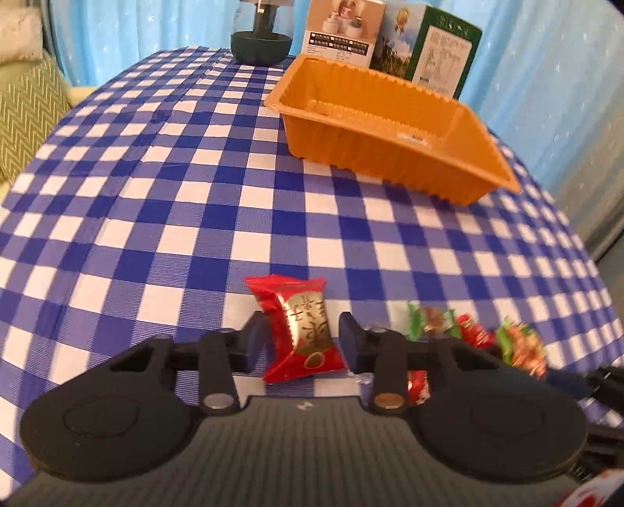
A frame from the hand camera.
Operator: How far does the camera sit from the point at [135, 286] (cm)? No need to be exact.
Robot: 17
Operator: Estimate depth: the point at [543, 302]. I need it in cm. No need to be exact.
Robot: 23
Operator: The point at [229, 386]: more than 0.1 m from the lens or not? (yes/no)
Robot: no
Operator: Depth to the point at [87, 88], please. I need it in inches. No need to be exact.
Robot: 30
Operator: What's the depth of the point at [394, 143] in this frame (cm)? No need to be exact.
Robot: 23
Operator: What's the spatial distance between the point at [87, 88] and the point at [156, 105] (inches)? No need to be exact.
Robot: 35
